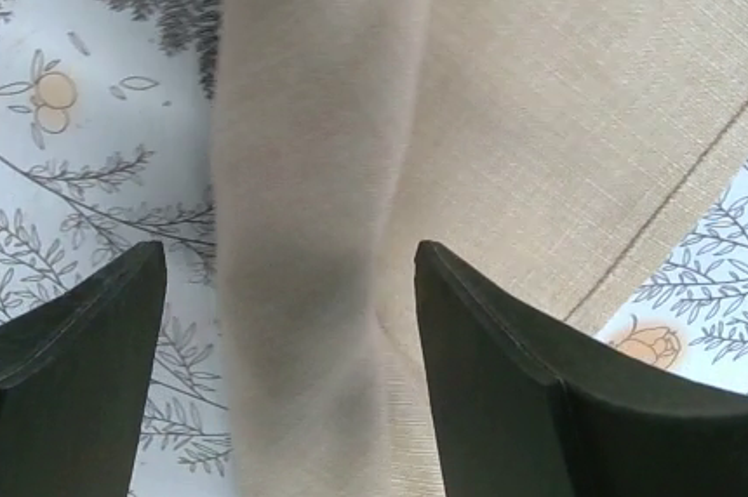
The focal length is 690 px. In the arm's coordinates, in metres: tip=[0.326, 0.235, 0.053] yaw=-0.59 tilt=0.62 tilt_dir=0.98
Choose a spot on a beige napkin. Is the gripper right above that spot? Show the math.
Beige napkin: at (512, 49)
Spot straight below the gripper: (288, 239)
Gap right in the image ≈ 0.057 m
Gap up in the image ≈ 0.043 m
Image right, in the arm's axes = (cos(yaw), sin(yaw)) = (cos(-0.59), sin(-0.59)) = (0.831, -0.556)
Image up, in the arm's axes = (-sin(yaw), cos(yaw)) = (0.556, 0.831)
Move = gap right × image right + gap up × image up = 0.057 × (0.831, -0.556) + 0.043 × (0.556, 0.831) = (0.071, 0.004) m
Target = tip + move = (0.326, 0.235) + (0.071, 0.004) = (0.397, 0.239) m
Distance to move = √(0.071² + 0.004²) = 0.071 m
Lined up (within 0.02 m)? 0.071 ≥ 0.02, so no
